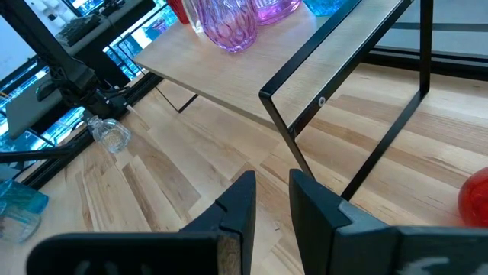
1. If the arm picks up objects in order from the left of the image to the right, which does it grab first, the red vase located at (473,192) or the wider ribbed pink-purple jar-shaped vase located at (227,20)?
the wider ribbed pink-purple jar-shaped vase
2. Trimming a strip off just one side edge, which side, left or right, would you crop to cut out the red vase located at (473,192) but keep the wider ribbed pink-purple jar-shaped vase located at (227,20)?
right
